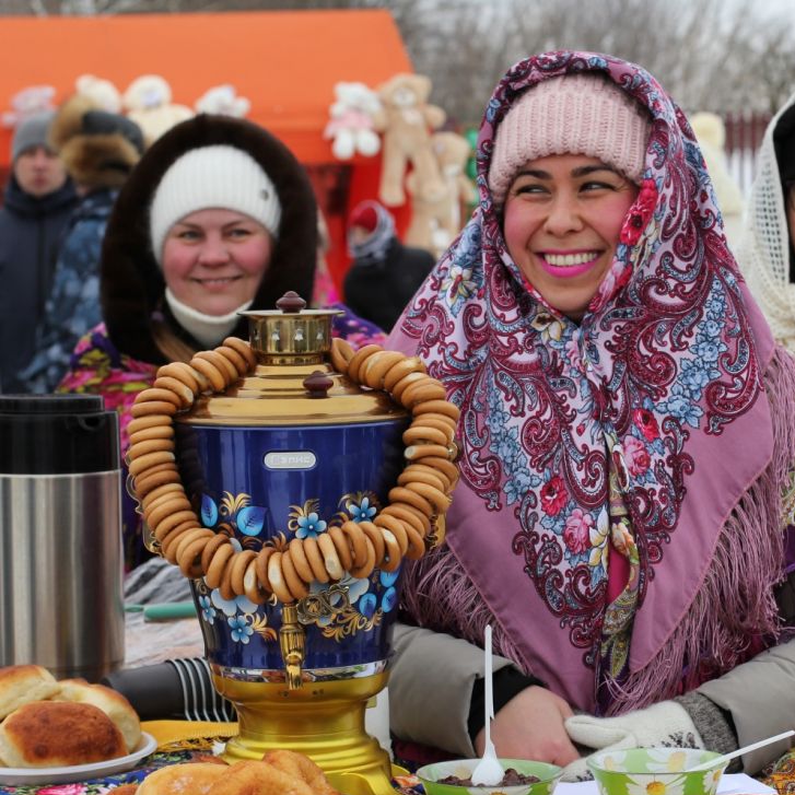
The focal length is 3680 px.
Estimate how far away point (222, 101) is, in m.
13.29
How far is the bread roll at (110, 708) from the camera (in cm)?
340.1
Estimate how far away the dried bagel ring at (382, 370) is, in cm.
324.5
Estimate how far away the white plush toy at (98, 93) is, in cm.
1300.4
